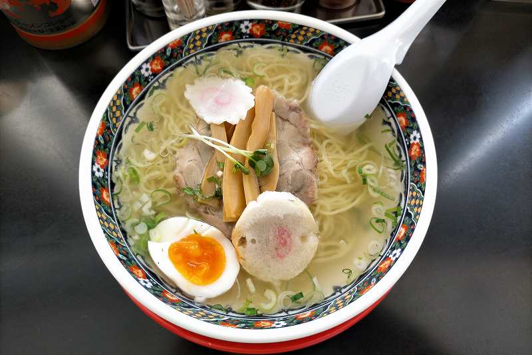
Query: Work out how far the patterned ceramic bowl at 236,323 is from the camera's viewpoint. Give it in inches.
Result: 12.4 inches
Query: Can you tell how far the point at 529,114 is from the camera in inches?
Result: 17.6 inches
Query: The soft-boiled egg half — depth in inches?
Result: 13.4 inches
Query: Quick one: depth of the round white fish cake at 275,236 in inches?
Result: 13.3 inches
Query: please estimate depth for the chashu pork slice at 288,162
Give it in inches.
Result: 14.6 inches
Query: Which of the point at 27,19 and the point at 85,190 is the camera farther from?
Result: the point at 27,19
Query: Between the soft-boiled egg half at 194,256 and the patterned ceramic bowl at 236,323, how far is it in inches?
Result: 1.9 inches
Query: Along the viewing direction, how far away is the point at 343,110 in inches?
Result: 14.8 inches
